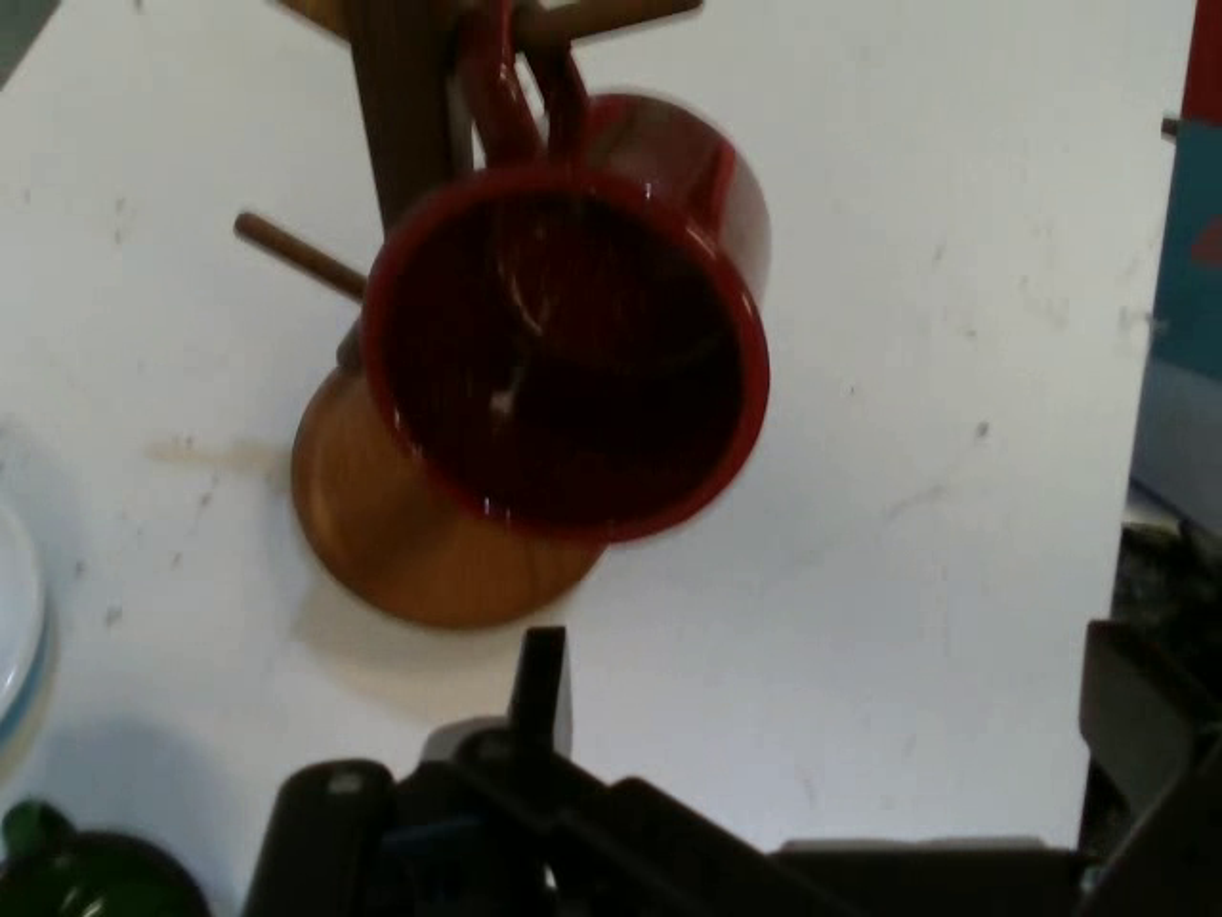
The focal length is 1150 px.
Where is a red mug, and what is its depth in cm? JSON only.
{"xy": [566, 348], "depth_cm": 35.2}
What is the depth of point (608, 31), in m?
0.26
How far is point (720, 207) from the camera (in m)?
0.28
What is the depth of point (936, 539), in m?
0.53
